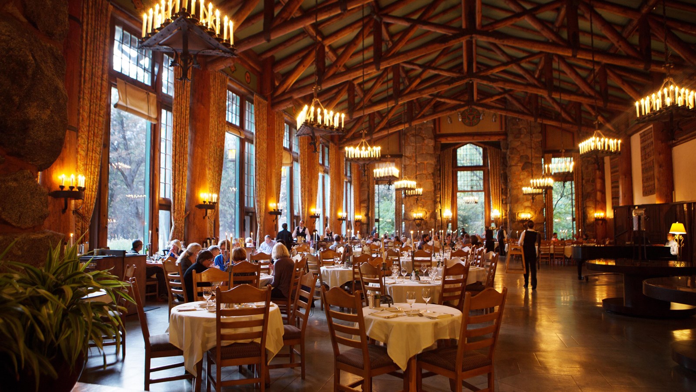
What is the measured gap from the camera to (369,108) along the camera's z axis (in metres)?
18.2

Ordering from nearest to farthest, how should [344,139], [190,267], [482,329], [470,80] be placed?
1. [482,329]
2. [190,267]
3. [470,80]
4. [344,139]

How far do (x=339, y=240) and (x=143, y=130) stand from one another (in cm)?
704

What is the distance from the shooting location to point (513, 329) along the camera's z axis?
634 cm

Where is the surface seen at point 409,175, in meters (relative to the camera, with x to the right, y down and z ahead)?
(3.13, -1.03, 23.06)

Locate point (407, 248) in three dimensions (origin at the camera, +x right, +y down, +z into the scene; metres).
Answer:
(1.31, 1.17, 10.03)

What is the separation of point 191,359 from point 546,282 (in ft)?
33.9

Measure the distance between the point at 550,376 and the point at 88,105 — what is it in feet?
25.5

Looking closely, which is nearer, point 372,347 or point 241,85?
point 372,347

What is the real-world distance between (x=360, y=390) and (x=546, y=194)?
20.4m

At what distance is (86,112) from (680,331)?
9490 millimetres

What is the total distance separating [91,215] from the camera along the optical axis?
758 centimetres

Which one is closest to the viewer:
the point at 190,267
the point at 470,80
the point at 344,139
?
the point at 190,267

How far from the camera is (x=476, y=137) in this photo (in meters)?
23.2

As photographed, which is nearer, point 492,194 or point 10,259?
point 10,259

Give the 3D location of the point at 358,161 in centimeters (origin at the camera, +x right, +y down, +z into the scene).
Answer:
(27, -90, 1198)

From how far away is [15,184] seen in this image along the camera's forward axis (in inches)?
68.8

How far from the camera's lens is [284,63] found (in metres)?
14.1

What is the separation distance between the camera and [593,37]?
12.2 metres

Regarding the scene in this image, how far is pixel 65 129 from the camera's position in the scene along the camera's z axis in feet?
6.59

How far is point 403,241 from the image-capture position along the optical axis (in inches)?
682

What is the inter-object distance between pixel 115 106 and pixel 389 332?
295 inches

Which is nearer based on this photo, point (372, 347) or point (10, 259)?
point (10, 259)
